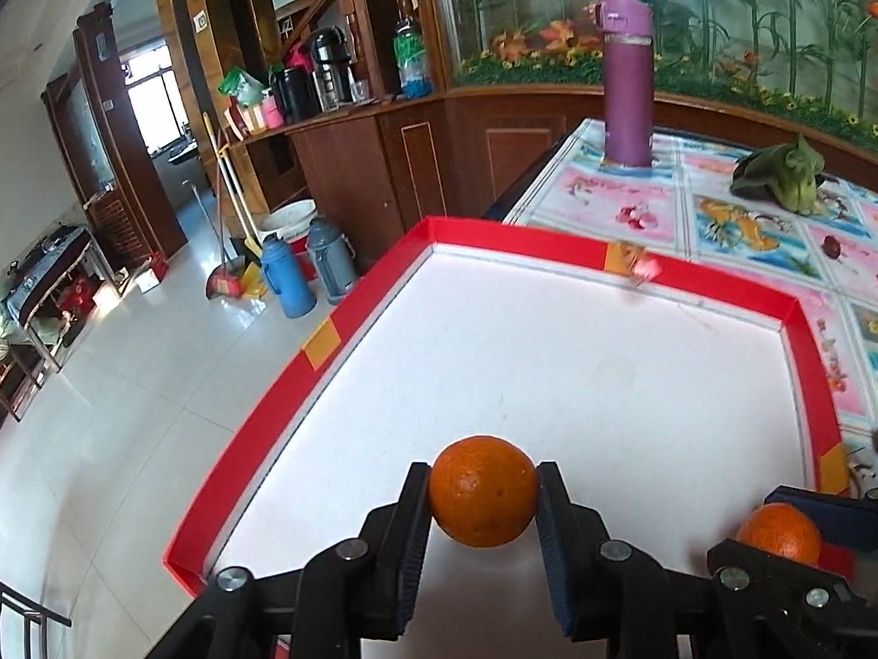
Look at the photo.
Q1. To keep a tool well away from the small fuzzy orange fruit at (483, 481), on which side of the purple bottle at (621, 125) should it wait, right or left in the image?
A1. right

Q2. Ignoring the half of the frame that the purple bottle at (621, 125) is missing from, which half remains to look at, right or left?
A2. right

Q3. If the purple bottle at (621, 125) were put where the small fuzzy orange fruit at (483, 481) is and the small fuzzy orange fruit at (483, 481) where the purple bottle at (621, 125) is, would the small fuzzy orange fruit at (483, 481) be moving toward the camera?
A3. no

